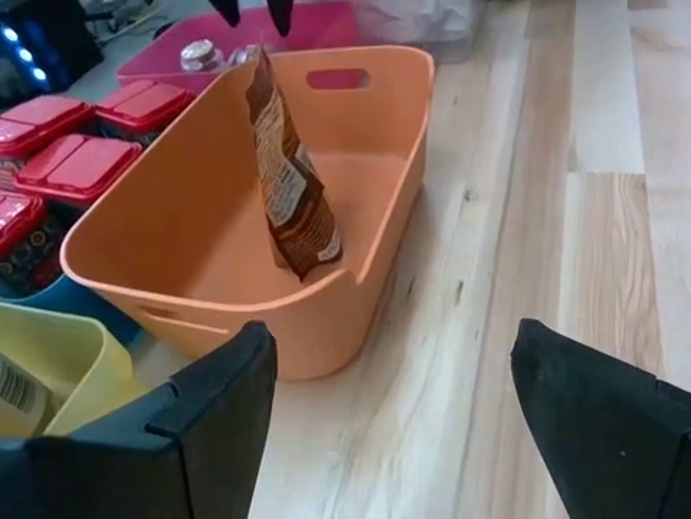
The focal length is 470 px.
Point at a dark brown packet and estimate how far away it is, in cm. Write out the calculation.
Position in the image: (288, 172)
Endpoints: (260, 50), (312, 269)
Size in the image = √((312 - 260)² + (269 - 50)²) = 225 px
Physical size ≈ 12.7 cm
Distance = focal length · physical size / size in the image = 470 · 12.7 / 225 = 26.5 cm
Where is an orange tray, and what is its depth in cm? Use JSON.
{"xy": [375, 100], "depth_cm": 31.2}
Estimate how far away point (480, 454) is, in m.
0.208
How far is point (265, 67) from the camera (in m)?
0.221
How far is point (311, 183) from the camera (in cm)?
26.7
